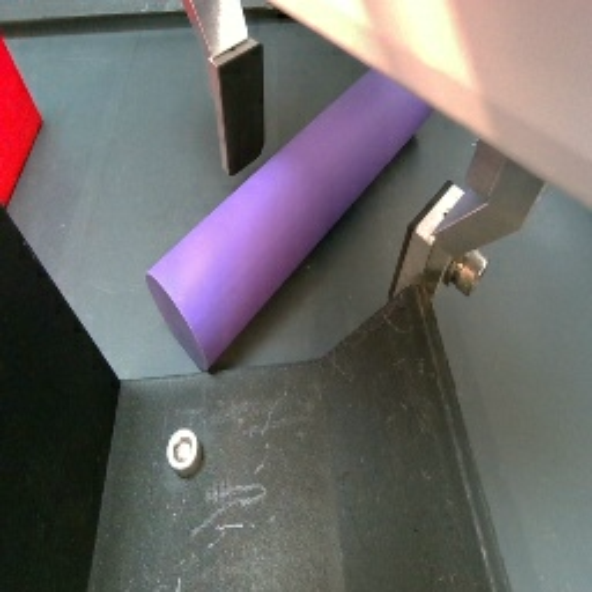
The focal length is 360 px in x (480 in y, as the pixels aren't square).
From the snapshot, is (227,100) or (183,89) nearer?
(227,100)

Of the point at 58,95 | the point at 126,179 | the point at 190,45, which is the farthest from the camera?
the point at 190,45

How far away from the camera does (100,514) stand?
0.345 feet

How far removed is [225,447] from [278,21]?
0.228 meters

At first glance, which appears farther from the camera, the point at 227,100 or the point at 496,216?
the point at 227,100

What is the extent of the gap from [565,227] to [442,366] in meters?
0.117

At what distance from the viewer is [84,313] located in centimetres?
14.5

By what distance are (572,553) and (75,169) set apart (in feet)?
0.768

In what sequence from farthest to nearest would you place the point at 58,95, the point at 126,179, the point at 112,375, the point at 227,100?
the point at 58,95
the point at 126,179
the point at 227,100
the point at 112,375

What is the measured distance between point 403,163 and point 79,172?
16.5 cm

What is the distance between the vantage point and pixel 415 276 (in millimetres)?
118

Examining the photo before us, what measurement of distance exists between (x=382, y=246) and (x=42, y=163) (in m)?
0.176

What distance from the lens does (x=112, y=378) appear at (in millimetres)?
118

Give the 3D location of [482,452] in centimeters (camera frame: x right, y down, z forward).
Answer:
(6.4, 3.8, 11.9)

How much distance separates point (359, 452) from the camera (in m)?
0.104

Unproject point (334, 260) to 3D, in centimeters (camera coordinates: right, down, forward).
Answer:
(1.9, -1.2, 15.6)

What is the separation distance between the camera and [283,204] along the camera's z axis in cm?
13.0

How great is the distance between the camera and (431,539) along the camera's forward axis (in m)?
0.082

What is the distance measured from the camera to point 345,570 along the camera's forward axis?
0.321 feet

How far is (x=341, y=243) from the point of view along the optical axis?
16.0 centimetres

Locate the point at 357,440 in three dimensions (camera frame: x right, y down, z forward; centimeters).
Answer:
(2.0, 3.1, 10.6)

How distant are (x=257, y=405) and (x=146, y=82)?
0.587 feet

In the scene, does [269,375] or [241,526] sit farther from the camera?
[269,375]
